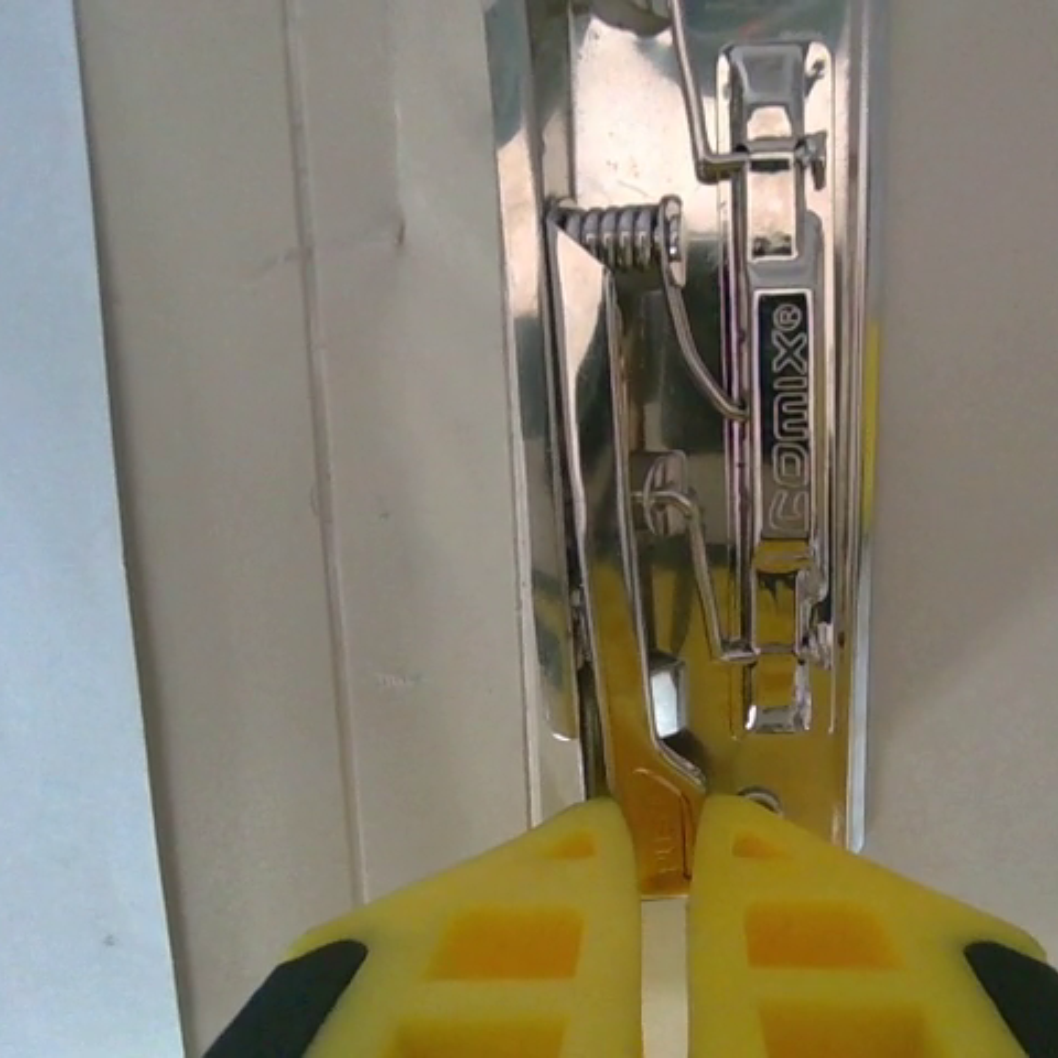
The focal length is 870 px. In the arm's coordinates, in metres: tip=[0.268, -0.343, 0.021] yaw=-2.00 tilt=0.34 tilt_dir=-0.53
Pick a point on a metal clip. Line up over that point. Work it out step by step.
Metal clip: at (785, 441)
Spot straight below the gripper: (663, 846)
Gap right in the image: about 0.012 m
Gap up in the image: about 0.044 m
Image right, in the arm's axes = (cos(yaw), sin(yaw)) = (cos(-2.00), sin(-2.00)) = (-0.416, -0.909)
Image up, in the arm's axes = (-sin(yaw), cos(yaw)) = (0.909, -0.416)
Move = gap right * image right + gap up * image up = 0.012 * (-0.416, -0.909) + 0.044 * (0.909, -0.416) = (0.035, -0.029) m
Goal = tip + move = (0.268, -0.343) + (0.035, -0.029) = (0.303, -0.372) m
Length of the move = sqrt(0.035^2 + (-0.029)^2) = 0.045 m
Lined up to begin with (within 0.02 m)? 0.045 >= 0.02, so no
